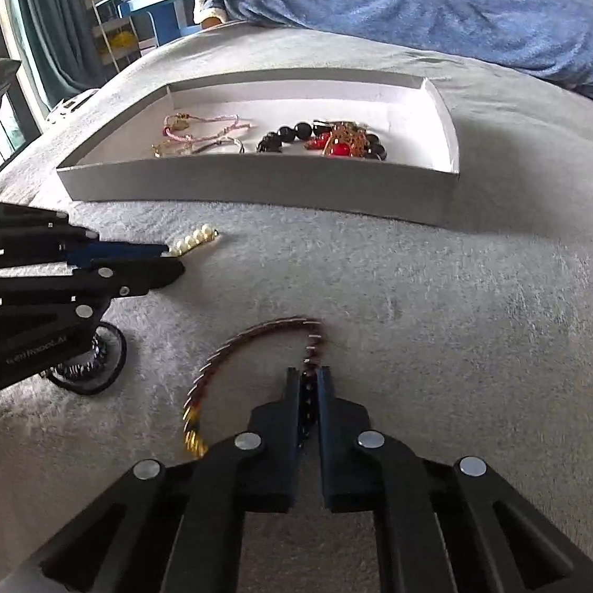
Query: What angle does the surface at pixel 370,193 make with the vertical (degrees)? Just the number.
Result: 3
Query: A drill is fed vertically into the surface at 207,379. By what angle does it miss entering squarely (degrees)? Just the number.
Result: 0
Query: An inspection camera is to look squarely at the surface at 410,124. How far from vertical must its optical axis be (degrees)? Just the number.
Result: 3
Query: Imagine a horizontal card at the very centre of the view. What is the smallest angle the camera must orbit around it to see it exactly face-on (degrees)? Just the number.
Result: 37
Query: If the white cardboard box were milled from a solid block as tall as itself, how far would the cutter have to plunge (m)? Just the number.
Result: 0.03
